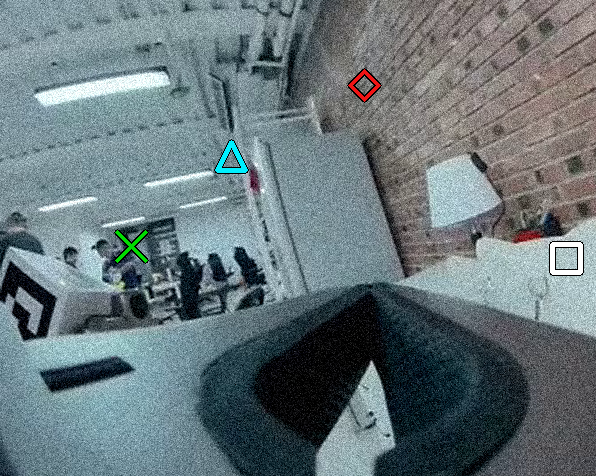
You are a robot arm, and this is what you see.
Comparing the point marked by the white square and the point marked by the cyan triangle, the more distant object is the point marked by the cyan triangle.
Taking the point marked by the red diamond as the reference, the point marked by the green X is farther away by 3.09 meters.
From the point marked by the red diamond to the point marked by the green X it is 4.43 meters.
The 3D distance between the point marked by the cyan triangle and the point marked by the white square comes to 4.61 meters.
